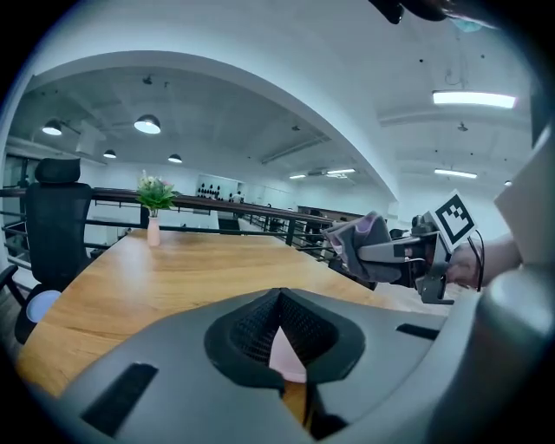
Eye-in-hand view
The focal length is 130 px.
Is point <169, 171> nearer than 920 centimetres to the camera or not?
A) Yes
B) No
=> A
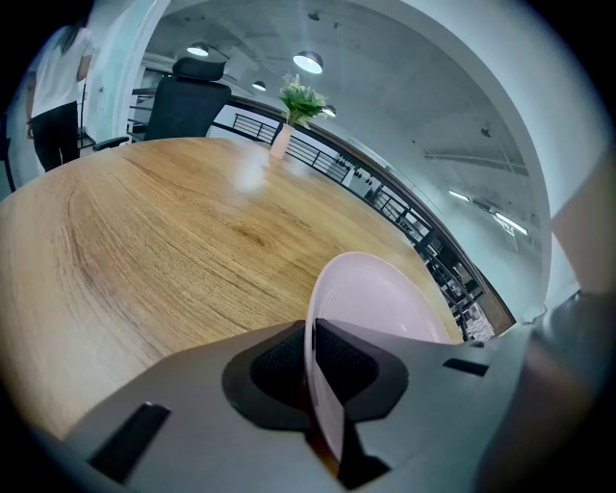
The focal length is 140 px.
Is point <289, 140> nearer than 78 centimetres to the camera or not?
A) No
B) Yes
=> B
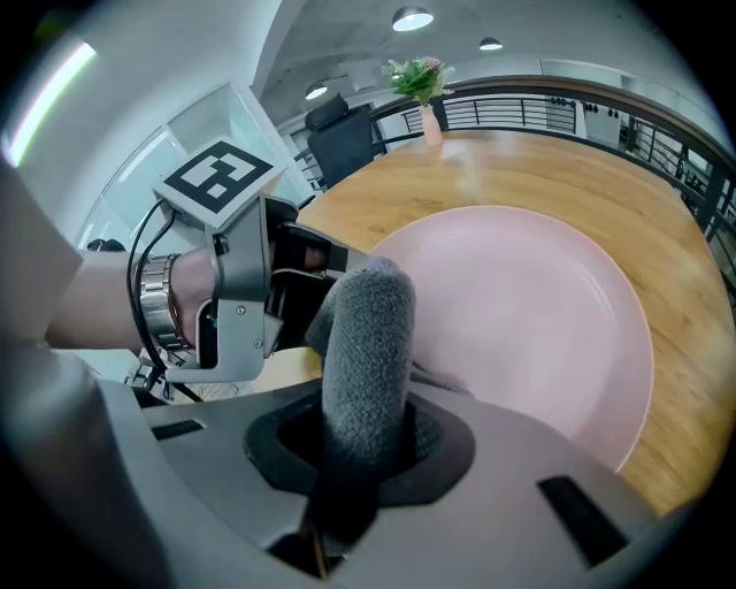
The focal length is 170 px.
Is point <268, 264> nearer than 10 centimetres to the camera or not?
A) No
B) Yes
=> B
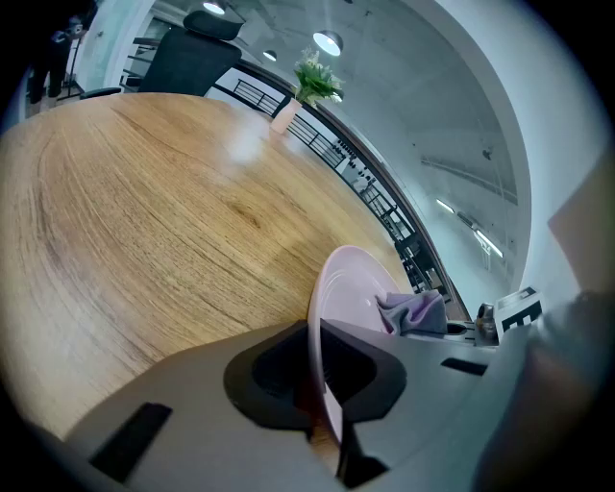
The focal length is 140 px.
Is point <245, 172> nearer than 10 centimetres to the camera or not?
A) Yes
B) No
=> B
